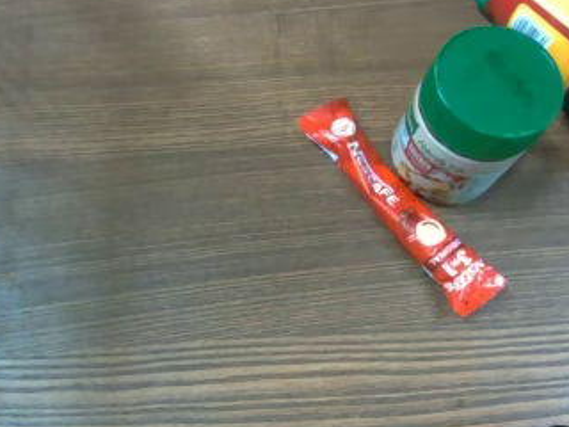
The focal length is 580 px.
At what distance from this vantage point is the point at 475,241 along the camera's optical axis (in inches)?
13.81

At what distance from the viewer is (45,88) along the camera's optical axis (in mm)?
370

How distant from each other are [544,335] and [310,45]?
0.234 m

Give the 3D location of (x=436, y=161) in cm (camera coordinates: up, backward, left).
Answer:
(2.8, -31.7, -8.2)

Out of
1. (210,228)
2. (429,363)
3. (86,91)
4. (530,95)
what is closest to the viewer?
(530,95)

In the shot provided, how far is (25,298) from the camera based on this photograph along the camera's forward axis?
318mm

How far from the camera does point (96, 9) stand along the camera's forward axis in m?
0.395

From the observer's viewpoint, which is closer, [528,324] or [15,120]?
[528,324]

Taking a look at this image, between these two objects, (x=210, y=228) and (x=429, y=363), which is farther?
(x=210, y=228)

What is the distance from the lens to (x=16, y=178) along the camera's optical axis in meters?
0.345

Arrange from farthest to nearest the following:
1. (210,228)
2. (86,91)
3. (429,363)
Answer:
(86,91)
(210,228)
(429,363)

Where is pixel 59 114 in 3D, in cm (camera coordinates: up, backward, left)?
(6.2, -36.4, 14.2)

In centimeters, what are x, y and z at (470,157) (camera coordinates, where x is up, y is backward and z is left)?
(2.8, -30.1, -9.4)

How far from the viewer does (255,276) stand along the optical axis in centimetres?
33.3

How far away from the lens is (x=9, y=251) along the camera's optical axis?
0.328m

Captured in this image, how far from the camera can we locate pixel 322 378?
0.314 metres

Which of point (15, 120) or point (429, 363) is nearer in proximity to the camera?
point (429, 363)

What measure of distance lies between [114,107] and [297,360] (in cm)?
19.5

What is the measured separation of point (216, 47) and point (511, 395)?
282 millimetres

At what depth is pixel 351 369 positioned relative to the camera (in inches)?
12.46

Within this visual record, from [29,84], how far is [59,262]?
12.4 cm

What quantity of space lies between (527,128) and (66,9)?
0.991 feet

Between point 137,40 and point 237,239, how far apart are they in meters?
0.156
